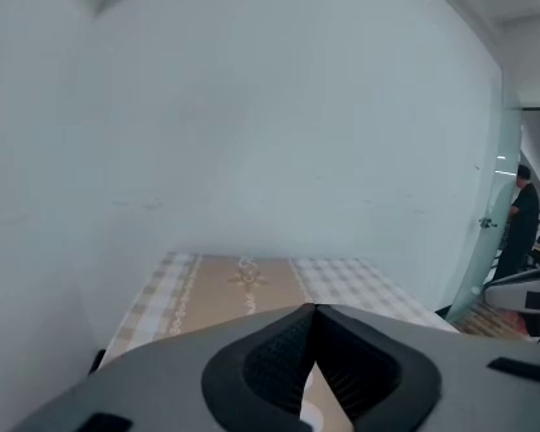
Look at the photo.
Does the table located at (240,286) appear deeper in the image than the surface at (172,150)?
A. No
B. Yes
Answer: A
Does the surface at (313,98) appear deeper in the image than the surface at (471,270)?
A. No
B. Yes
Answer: A
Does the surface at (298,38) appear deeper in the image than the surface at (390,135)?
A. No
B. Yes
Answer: A
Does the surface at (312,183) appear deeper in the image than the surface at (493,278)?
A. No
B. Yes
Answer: A
